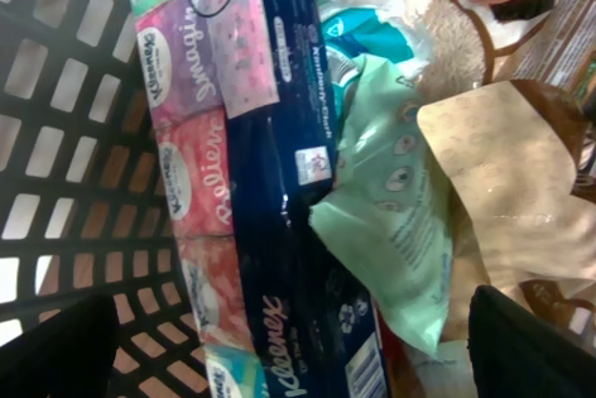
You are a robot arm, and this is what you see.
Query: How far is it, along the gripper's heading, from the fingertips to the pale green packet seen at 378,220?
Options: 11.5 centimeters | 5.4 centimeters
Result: 5.4 centimeters
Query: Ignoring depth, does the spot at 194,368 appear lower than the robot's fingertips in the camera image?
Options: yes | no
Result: yes
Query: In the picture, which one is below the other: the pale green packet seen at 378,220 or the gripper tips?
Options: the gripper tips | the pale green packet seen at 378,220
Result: the gripper tips
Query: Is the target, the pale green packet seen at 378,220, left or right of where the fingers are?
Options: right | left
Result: right
